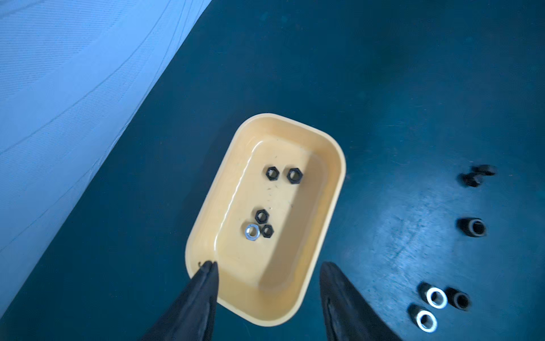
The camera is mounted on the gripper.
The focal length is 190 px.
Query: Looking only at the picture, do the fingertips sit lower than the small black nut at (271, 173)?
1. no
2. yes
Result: 2
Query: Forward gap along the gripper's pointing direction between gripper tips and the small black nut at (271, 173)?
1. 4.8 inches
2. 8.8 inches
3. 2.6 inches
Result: 2
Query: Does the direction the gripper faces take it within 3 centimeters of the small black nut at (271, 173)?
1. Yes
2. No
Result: 2
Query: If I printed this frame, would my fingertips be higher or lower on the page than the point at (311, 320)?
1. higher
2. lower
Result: 1
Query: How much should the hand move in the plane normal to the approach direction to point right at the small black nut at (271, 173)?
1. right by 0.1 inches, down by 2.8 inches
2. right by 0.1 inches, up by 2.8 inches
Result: 1
